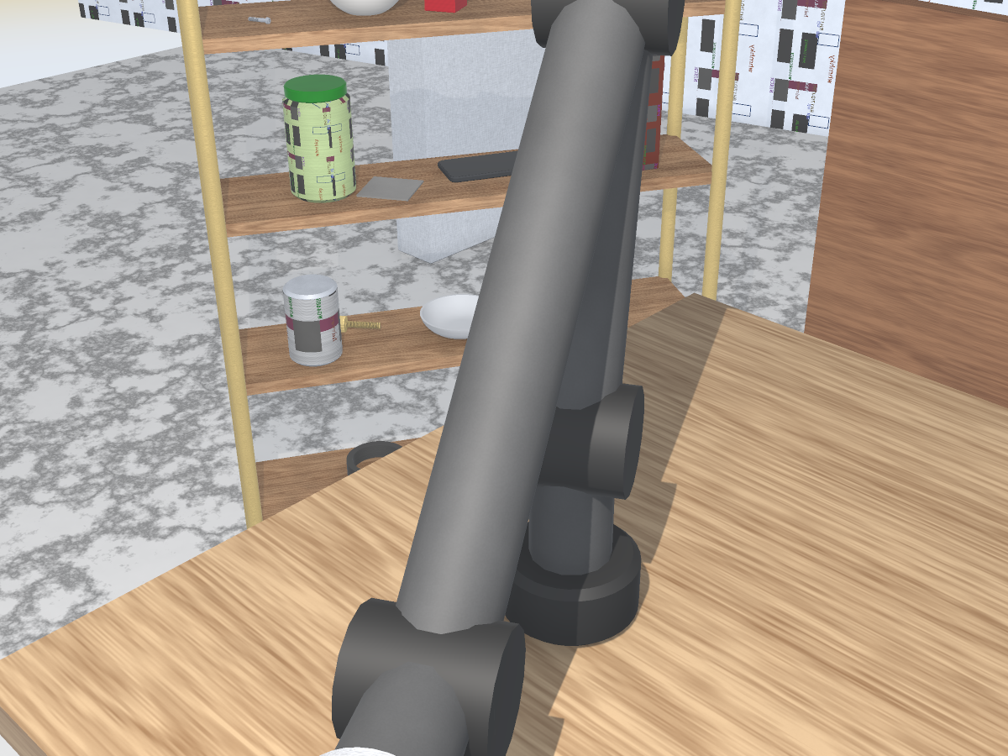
Could you tell me how far apart the spot at (613, 210) and the spot at (445, 637) really are (mm)?
roughly 204 mm

Range to the spot at (451, 553) (mm)?
roughly 458 mm

Who's closer to the camera, the spot at (167, 520) or the spot at (39, 238)?
the spot at (167, 520)

Guess how far the spot at (331, 665) is from the lens. [mm]
roughly 603 mm

Between the spot at (451, 553) and the spot at (331, 665), how far is it (mm)?
roughly 174 mm

Find the depth of the spot at (445, 637). [mm]
roughly 449 mm

Could you tell me how far apart the spot at (704, 68) and the spot at (167, 520) really are (mm)?
roughly 2600 mm

Tell me the distance from the viewpoint to the spot at (613, 210). [mm]
roughly 546 mm

